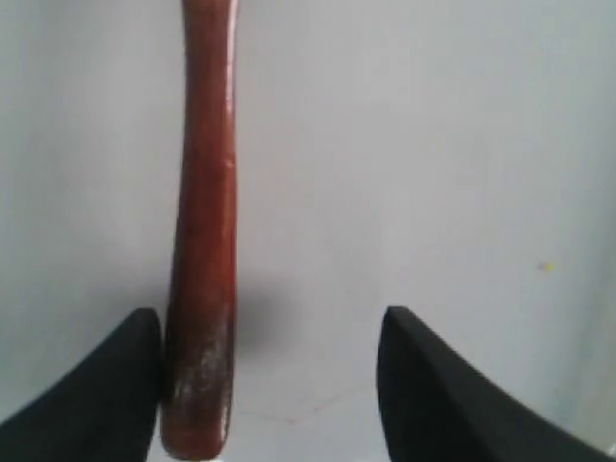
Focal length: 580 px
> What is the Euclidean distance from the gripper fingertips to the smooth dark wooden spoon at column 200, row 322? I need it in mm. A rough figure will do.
21 millimetres
